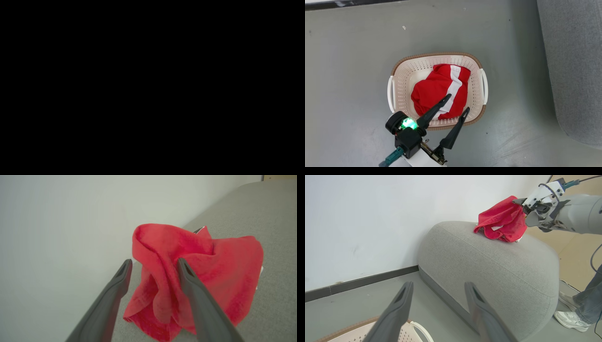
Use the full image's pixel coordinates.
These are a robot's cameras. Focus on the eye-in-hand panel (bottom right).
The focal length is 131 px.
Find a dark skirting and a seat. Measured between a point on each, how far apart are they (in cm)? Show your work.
Dark skirting: pixel (351, 285), depth ≈ 52.0 cm
Seat: pixel (497, 265), depth ≈ 40.3 cm
Difference in the image plane ≈ 54.4 cm
Depth difference = 52.0 - 40.3 = 11.7 cm
Straight-line distance = sqrt(difference in the image plane^2 + depth difference^2) = sqrt(54.4^2 + 11.7^2) = 55.6 cm
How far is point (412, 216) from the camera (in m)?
0.52
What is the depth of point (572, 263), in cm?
139.3
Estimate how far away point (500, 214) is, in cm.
46.2
